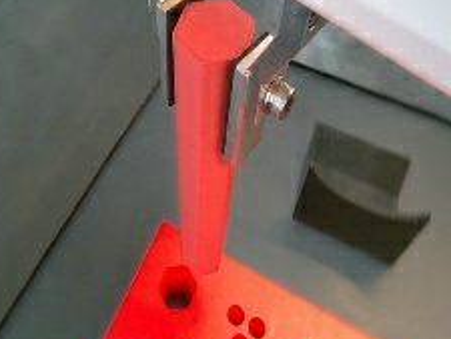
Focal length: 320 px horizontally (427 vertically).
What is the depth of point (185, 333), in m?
0.277
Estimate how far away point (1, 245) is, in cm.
32.5
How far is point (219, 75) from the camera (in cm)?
11.5
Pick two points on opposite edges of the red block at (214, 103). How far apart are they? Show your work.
Physical size ≈ 15.3 cm
Edge pixels: (214, 1), (214, 269)
Apparent size = 269 − 1 = 268 px
